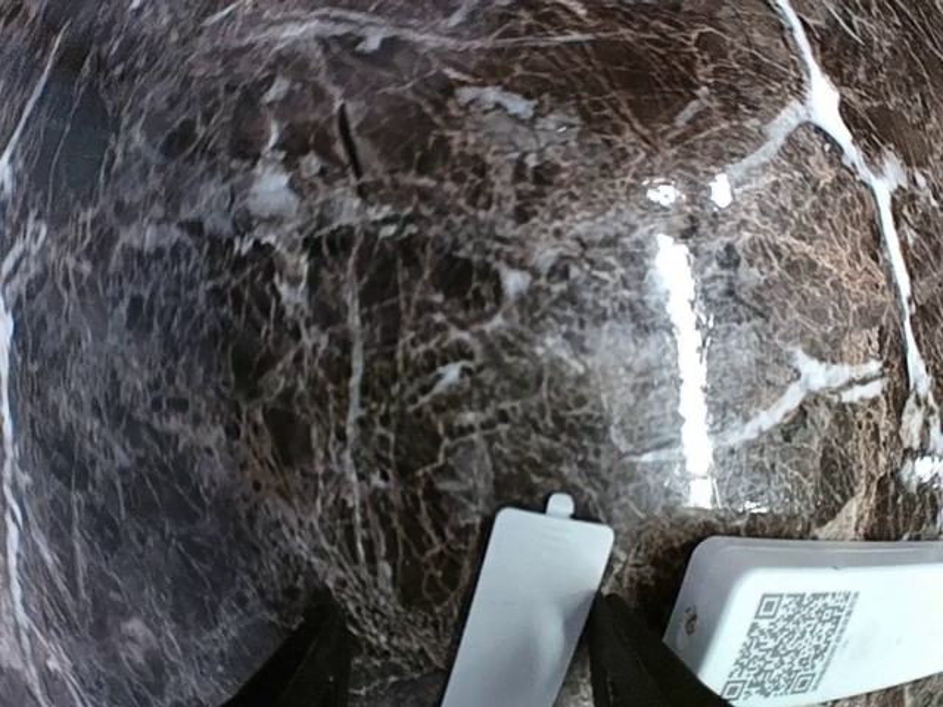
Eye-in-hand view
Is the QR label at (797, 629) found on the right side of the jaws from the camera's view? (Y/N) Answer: Y.
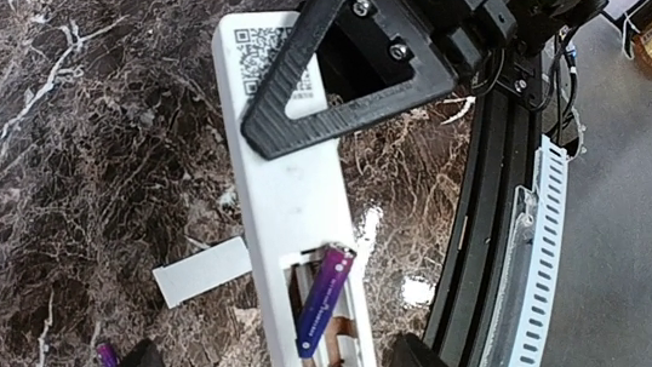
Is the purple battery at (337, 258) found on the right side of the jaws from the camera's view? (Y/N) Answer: Y.
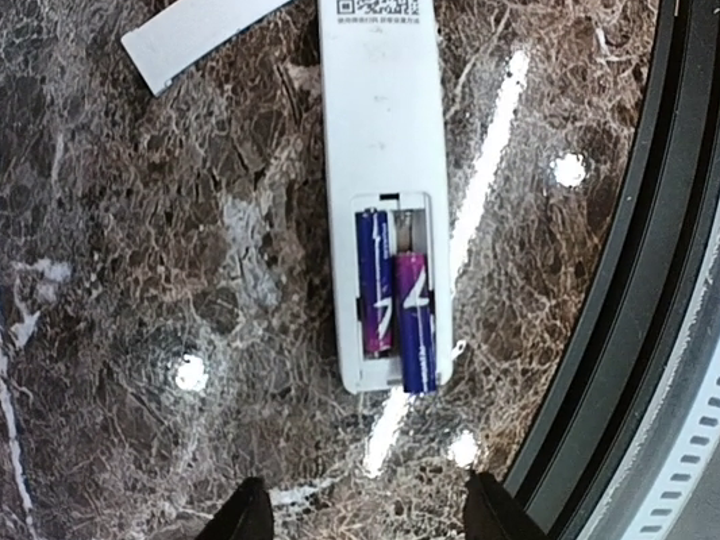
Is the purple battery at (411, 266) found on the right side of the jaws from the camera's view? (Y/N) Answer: Y.
